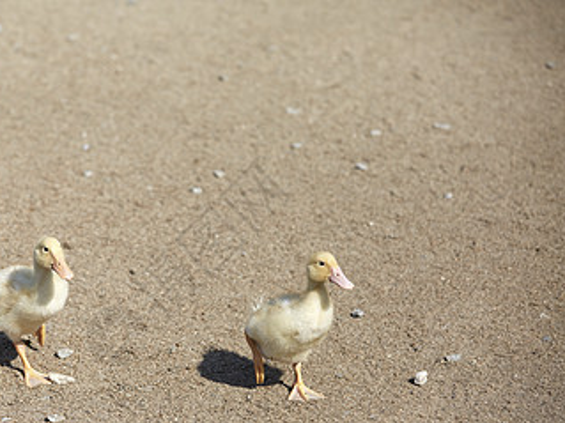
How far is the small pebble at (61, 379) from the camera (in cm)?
617.4
